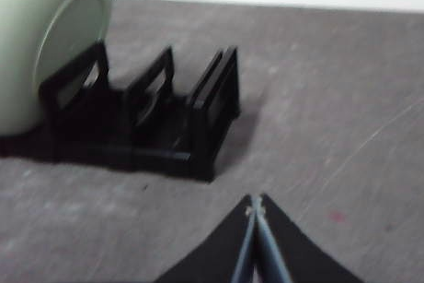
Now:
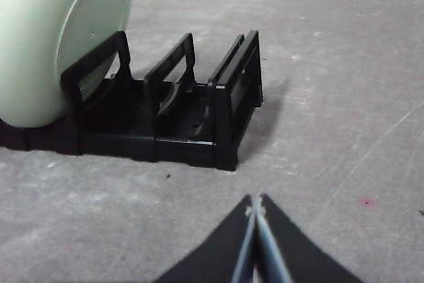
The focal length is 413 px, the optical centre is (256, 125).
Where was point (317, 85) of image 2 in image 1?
[294, 98]
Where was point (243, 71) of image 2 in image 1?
[221, 86]
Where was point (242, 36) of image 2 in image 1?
[221, 53]
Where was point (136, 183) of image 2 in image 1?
[113, 194]
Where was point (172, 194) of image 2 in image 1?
[149, 205]
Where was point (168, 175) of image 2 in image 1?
[145, 186]
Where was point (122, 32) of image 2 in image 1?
[101, 44]
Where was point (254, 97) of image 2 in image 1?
[231, 111]
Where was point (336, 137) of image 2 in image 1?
[310, 152]
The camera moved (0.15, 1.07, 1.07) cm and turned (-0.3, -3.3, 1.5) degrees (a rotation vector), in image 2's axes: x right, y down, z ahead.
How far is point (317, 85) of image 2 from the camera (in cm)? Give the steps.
Match in image 1: (294, 98)
Lens distortion: small
With the camera's turn undone = (294, 98) rotated by (0.3, 3.3, -1.5) degrees = (317, 94)
Shift in y = 94 - 85 = 9 px, too small to triangulate
Estimated depth ≈ 46.1 cm
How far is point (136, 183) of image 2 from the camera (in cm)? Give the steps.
Match in image 1: (113, 194)
Lens distortion: small
With the camera's turn undone = (113, 194) rotated by (0.3, 3.3, -1.5) degrees = (141, 194)
Shift in y = 194 - 183 = 11 px
Pixels from centre = 194 - 125 = 69 px
Depth = (focal length × move down - pixels from centre × move ahead) / shift = (413 × 1.07 - 69 × 1.07) / 11 = (441.91 - 73.83) / 11 = 368.08 / 11 = 33.5 cm
